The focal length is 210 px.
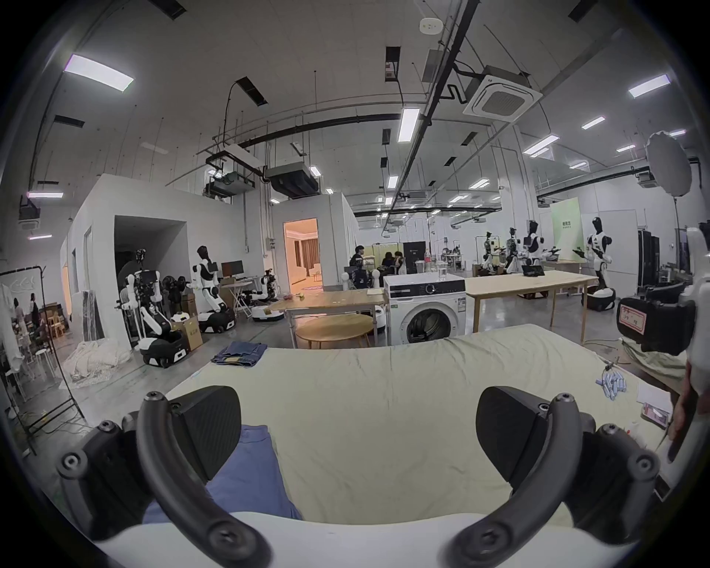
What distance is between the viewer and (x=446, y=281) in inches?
56.51

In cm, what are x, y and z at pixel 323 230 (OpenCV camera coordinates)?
(-101.2, -170.1, 638.8)

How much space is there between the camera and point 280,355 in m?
1.085

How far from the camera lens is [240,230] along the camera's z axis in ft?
18.644

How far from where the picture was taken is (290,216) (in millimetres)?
6361

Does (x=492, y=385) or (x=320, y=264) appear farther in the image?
(x=320, y=264)

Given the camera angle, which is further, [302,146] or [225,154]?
[302,146]

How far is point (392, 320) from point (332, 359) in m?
0.628

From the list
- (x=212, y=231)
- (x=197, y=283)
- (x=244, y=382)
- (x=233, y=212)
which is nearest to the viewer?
(x=244, y=382)

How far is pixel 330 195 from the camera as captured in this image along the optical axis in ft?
20.563

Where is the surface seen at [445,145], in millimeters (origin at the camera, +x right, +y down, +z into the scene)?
(3470, -5373, 6508)

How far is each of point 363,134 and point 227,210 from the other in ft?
16.202

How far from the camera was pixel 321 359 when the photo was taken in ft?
3.383

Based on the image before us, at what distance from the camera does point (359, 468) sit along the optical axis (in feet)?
1.267

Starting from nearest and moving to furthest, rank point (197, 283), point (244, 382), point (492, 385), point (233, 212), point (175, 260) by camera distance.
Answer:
point (492, 385) < point (244, 382) < point (197, 283) < point (175, 260) < point (233, 212)

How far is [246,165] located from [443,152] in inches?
286.69

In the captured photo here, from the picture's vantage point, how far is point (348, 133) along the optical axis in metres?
5.702

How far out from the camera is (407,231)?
770.1 centimetres

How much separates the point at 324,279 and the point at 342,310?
16.674 feet

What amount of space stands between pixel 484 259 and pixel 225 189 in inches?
318.28

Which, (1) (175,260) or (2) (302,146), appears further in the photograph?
(2) (302,146)

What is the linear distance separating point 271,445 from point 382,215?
8.020 m

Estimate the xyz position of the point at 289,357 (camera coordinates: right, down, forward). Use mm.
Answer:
(-356, 395, 1058)
